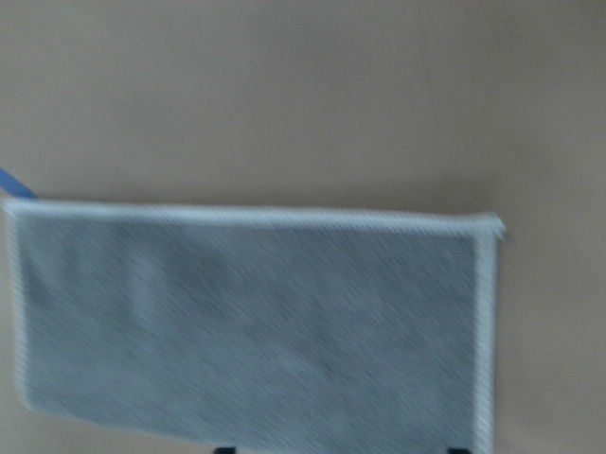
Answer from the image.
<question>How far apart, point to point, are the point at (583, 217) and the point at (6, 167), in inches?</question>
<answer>11 in</answer>
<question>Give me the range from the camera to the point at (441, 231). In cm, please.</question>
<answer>19 cm</answer>
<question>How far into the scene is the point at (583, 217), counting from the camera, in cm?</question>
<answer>17 cm</answer>
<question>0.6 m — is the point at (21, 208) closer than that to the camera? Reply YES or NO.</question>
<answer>YES</answer>
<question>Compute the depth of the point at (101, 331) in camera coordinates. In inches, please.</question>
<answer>9 in</answer>
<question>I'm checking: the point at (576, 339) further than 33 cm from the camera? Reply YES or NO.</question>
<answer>NO</answer>
